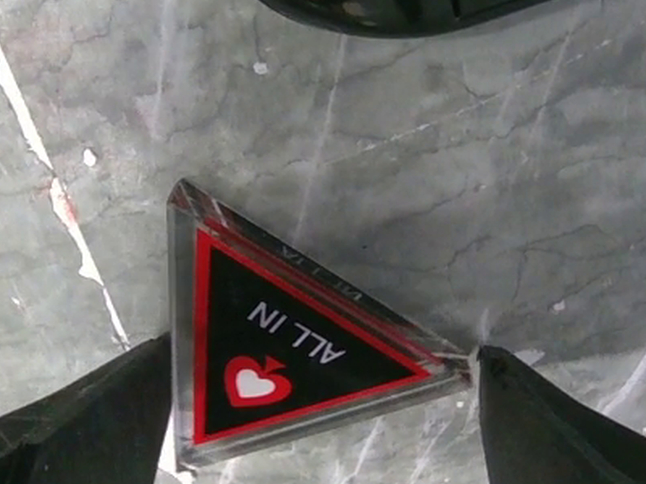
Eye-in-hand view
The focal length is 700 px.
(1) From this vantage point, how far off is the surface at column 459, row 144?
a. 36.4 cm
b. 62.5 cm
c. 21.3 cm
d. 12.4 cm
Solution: d
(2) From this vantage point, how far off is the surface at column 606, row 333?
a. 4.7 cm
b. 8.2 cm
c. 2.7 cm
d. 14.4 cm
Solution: d
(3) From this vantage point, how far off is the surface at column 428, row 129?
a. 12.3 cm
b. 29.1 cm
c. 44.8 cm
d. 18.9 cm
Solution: a
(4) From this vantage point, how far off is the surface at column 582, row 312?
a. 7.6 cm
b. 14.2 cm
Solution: b
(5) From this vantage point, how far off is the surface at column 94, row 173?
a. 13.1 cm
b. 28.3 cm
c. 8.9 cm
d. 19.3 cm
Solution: a
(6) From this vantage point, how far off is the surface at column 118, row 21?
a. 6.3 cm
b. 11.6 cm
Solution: b
